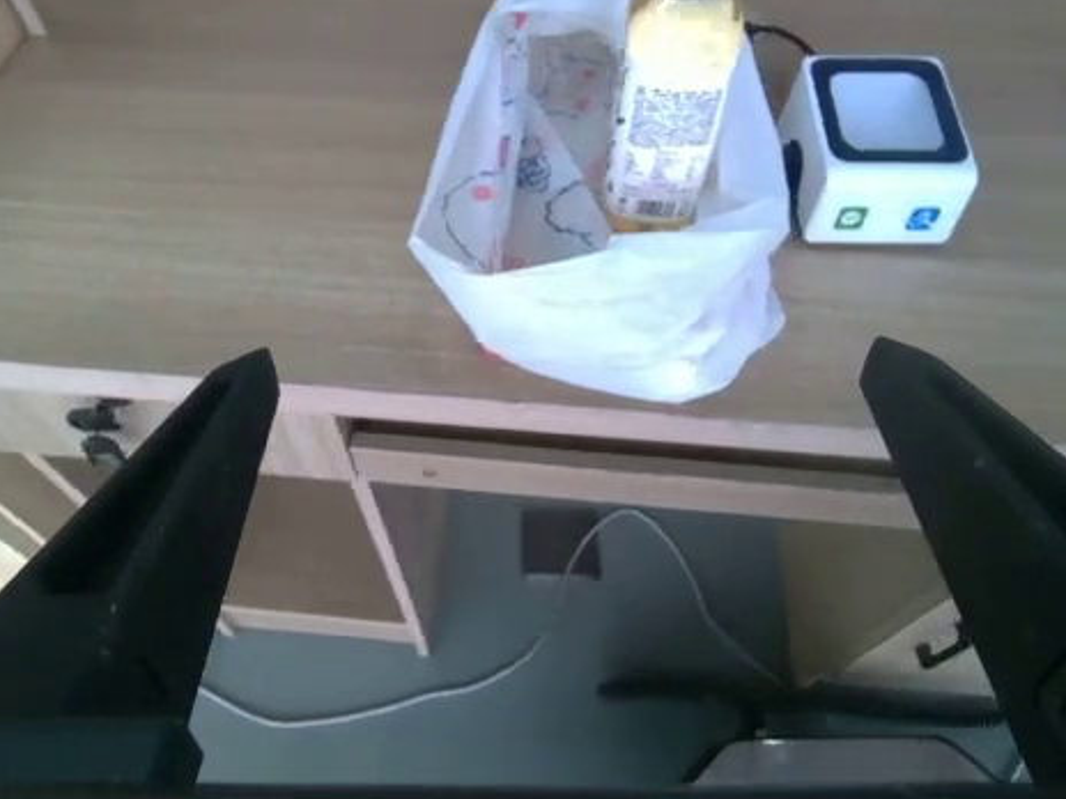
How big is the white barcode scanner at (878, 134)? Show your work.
Actual size ≈ 11.7 cm
Edge pixels: (878, 58), (878, 242)
Size in pixels = 242 - 58 = 184 px
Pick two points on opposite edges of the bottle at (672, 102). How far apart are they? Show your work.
Actual size ≈ 5.2 cm
Edge pixels: (622, 95), (720, 110)
Size in pixels = √((720 - 622)² + (110 - 95)²) = 99 px
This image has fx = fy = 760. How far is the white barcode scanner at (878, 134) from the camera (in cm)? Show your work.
Depth = focal length × actual size / size in pixels = 760 × 11.7 / 184 = 48.3 cm
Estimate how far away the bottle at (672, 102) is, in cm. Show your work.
Depth = focal length × actual size / size in pixels = 760 × 5.2 / 99 = 39.9 cm
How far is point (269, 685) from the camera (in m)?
0.99
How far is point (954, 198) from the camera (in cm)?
44.5
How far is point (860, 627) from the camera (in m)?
0.81
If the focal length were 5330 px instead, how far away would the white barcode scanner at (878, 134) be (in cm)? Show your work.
Depth = focal length × actual size / size in pixels = 5330 × 11.7 / 184 = 338.9 cm
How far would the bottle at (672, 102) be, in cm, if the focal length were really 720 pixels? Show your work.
Depth = focal length × actual size / size in pixels = 720 × 5.2 / 99 = 37.8 cm
